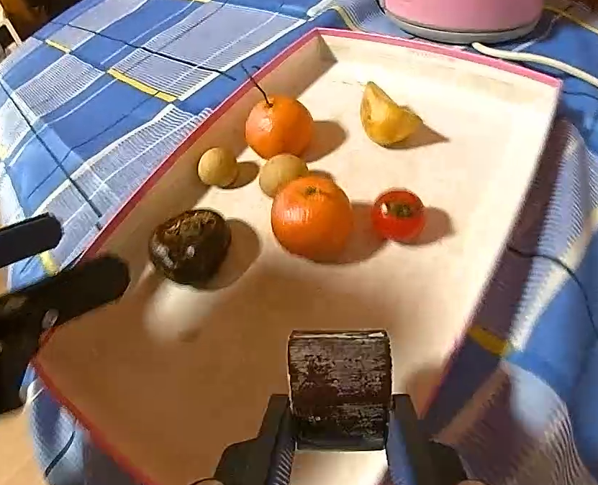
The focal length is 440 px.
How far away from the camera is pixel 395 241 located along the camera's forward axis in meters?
0.216

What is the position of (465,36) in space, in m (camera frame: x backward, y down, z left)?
(-0.306, -0.167, -0.127)

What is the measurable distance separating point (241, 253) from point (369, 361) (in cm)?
14.0

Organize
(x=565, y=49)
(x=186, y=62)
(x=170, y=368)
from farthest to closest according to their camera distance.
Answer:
(x=186, y=62)
(x=565, y=49)
(x=170, y=368)

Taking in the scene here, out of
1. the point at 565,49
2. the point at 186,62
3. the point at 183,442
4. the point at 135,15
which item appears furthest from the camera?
the point at 135,15

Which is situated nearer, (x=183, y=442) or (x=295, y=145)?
(x=183, y=442)

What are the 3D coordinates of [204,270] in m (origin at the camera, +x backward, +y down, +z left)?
(-0.216, 0.013, 0.047)

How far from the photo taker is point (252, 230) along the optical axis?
0.794ft

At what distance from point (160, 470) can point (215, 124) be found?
0.203 m

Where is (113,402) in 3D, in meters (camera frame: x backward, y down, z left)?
(-0.198, 0.077, 0.095)

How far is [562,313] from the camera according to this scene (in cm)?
16.0

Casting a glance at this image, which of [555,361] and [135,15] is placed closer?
[555,361]

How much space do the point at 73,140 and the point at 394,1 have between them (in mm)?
304

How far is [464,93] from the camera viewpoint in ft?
0.892

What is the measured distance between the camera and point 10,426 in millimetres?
804

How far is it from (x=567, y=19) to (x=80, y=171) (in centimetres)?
43.9

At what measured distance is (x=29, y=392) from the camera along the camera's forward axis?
0.209 metres

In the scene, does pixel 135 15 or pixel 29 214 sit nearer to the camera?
pixel 29 214

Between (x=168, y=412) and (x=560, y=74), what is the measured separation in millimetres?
335

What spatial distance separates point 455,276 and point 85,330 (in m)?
0.199

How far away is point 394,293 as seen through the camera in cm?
20.0

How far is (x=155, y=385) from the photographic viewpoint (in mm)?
199

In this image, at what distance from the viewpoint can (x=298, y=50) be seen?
0.309 metres
